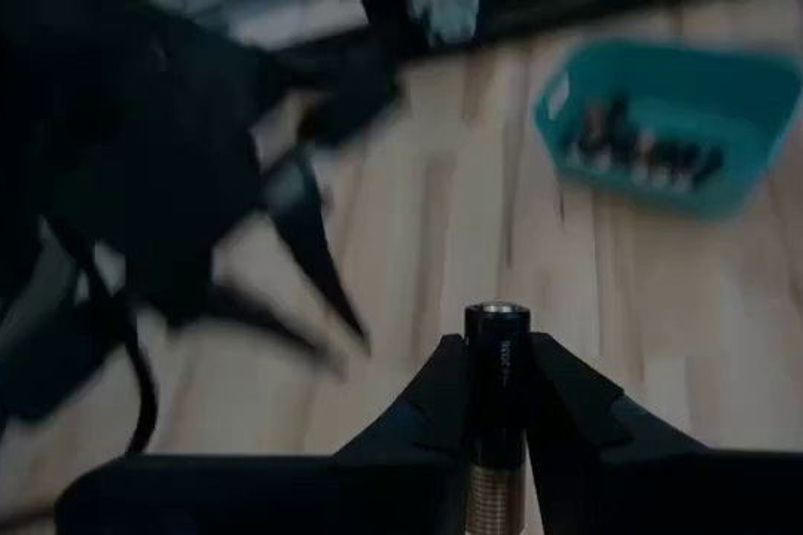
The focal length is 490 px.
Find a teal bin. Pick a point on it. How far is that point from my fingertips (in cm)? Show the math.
Where the fingertips would meet: at (485, 352), depth ≈ 10.9 cm
Teal bin: at (713, 97), depth ≈ 33.8 cm
Forward = object depth - fingertip depth = 33.8 - 10.9 = 22.9 cm
Right of the fingertips ≈ 18.3 cm
Down from the fingertips ≈ -14.0 cm
Distance = √(forward² + right² + down²) = √(22.9² + 18.3² + (-14.0)²) = 32.5 cm
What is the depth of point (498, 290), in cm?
35.2
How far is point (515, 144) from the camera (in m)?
0.413
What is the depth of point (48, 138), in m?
0.158
